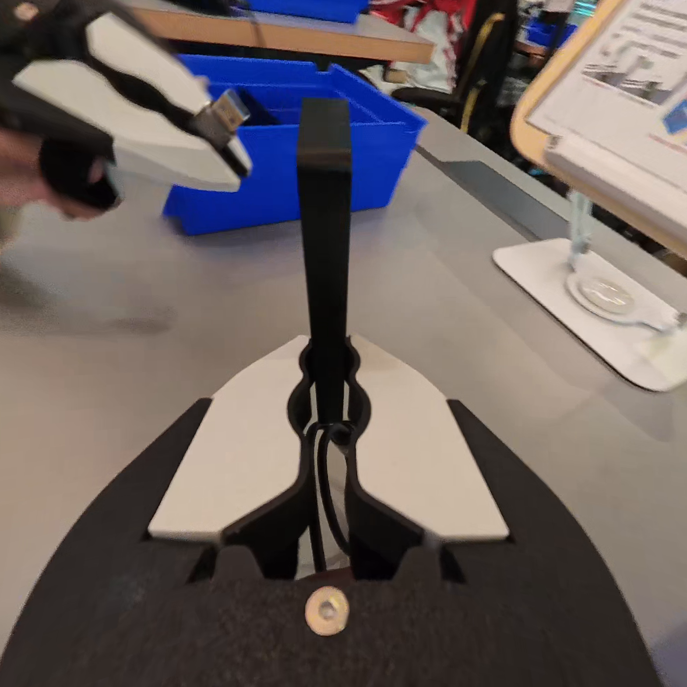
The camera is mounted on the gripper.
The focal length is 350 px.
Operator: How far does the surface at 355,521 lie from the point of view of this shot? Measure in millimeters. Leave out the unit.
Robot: 72
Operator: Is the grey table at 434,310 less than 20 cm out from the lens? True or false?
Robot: False.
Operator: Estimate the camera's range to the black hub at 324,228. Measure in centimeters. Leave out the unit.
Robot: 7.5
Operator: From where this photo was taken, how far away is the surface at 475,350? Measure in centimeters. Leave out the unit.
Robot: 32.9
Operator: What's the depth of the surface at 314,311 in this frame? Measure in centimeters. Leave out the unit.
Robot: 9.5
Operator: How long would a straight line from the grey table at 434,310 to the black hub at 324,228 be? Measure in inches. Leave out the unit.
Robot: 11.8
